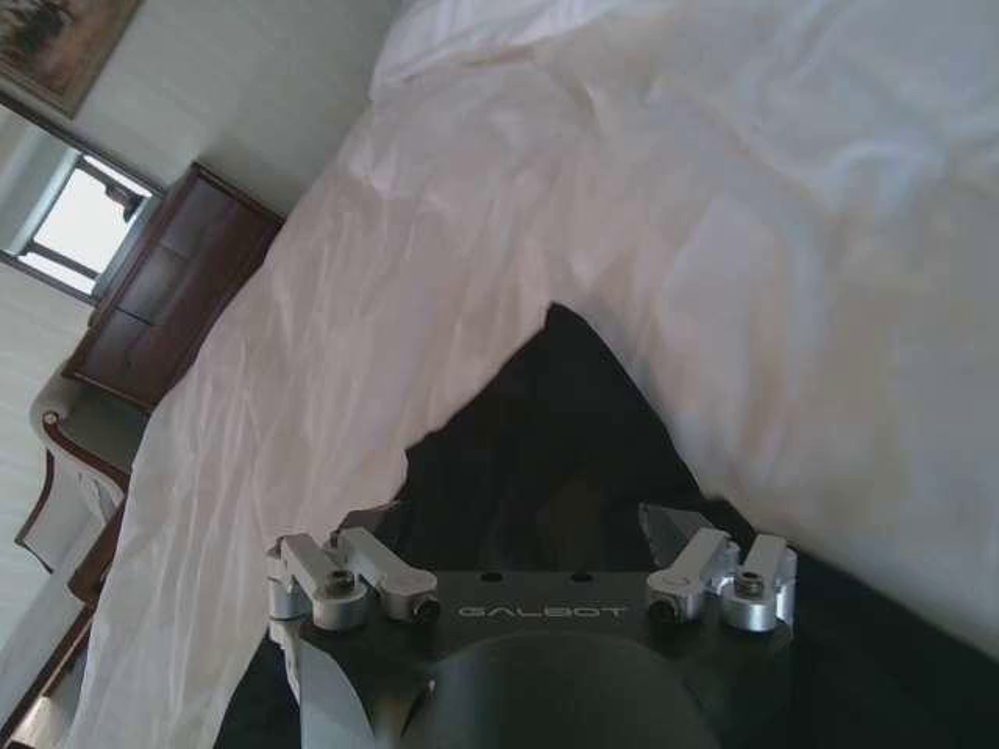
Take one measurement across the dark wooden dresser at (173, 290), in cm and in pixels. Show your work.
Physical size ≈ 108.5 cm
Edges: (109, 390), (238, 191)
Size in the image = √((238 - 109)² + (390 - 191)²) = 237 px
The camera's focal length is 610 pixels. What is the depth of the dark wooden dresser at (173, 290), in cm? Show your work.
Distance = focal length × physical size / size in the image = 610 × 108.5 / 237 = 279.3 cm
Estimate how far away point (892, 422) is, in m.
0.233
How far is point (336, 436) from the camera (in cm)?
59.8
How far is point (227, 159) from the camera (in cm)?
302.0
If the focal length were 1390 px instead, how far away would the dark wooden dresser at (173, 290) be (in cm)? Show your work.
Distance = focal length × physical size / size in the image = 1390 × 108.5 / 237 = 636.4 cm
